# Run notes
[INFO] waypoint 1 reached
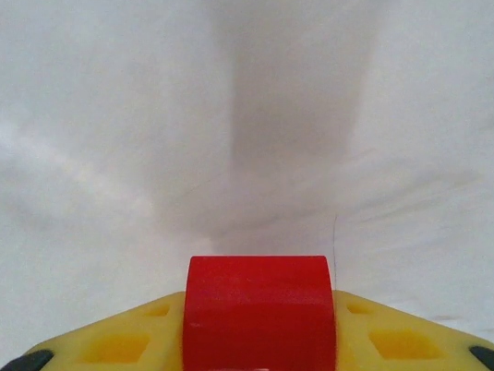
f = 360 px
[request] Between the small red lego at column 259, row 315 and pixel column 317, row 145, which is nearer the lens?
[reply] the small red lego at column 259, row 315
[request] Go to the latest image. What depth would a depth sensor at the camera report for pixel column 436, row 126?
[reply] around 10.2 centimetres
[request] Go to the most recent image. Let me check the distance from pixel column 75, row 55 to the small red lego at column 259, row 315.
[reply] around 7.8 centimetres
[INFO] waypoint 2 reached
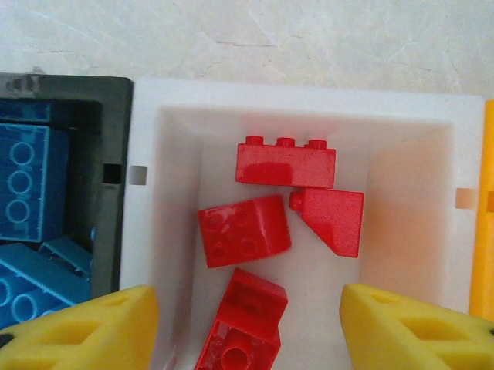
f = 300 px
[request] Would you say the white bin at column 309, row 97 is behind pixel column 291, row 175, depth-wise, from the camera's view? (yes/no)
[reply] no
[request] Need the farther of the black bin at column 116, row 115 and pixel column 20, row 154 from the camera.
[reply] pixel column 20, row 154
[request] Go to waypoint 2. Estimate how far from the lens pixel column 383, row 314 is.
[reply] around 6.9 centimetres
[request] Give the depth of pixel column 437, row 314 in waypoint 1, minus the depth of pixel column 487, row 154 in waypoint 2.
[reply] 3.0 centimetres
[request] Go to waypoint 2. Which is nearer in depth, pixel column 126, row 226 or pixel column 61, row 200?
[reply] pixel column 126, row 226
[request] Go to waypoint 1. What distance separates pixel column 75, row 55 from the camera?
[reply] around 9.2 centimetres
